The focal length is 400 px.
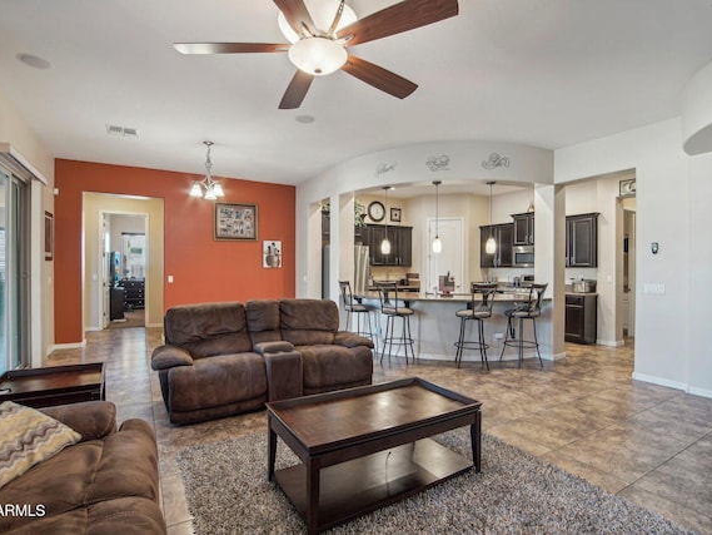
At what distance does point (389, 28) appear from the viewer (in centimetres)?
216

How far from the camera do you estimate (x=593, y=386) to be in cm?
434

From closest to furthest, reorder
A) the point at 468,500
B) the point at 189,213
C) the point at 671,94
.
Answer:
the point at 468,500
the point at 671,94
the point at 189,213

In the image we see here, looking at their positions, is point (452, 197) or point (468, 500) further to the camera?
point (452, 197)

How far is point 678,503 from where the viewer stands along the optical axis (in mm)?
2190

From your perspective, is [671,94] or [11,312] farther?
[11,312]

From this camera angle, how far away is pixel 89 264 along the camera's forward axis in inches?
305

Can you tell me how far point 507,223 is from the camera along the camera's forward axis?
839 centimetres

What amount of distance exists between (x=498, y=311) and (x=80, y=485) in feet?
16.6

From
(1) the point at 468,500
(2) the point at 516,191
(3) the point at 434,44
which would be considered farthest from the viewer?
(2) the point at 516,191

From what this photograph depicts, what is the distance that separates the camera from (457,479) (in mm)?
2378

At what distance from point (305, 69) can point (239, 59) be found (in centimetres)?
115

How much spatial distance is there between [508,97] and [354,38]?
85.6 inches

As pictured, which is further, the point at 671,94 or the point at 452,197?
the point at 452,197

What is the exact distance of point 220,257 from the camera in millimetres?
7344

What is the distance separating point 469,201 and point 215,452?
762cm

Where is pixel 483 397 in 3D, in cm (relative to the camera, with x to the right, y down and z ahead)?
(125, 127, 393)

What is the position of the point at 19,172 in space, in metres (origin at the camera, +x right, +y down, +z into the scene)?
(-3.72, -1.05, 4.44)

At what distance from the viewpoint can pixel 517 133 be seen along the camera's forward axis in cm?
492

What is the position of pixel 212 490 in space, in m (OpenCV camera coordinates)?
(-0.81, 1.25, 2.26)

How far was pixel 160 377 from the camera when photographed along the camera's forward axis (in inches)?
130

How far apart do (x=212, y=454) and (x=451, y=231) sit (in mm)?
7364

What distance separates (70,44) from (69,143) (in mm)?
2938
